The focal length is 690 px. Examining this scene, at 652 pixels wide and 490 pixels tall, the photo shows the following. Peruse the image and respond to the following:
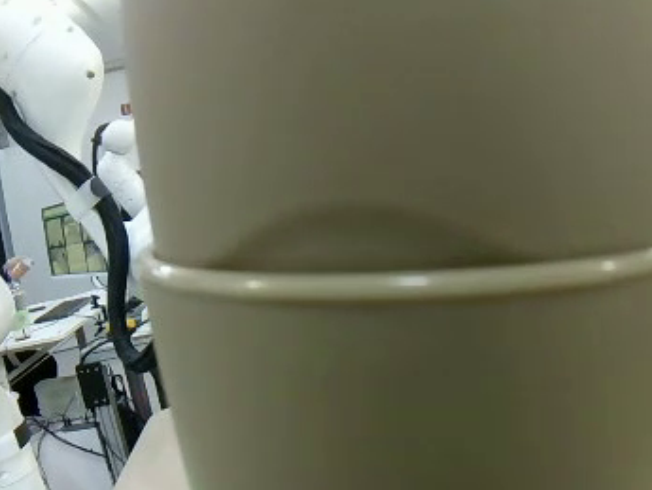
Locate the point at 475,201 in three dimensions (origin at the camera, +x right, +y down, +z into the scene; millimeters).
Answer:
(13, -4, 62)

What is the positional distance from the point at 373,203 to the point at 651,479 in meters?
0.05

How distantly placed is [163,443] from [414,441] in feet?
2.83

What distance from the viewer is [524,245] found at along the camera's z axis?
62mm

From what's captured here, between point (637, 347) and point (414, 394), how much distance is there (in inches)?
0.95

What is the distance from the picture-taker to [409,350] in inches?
2.48

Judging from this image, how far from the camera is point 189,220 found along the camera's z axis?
0.236 feet

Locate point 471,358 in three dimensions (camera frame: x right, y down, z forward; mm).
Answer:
(14, 10, 63)

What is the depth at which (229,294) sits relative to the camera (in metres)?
0.07

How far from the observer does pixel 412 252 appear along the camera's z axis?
63 mm

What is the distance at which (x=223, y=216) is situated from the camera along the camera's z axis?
2.73 inches

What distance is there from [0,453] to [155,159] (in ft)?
2.63

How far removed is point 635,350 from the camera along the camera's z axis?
0.215 feet

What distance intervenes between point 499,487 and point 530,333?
0.68 inches

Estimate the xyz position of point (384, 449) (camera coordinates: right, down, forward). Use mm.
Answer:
(6, 20, 66)

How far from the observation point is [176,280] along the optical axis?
0.07m

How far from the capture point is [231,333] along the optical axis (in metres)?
0.07

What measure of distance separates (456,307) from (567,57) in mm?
25
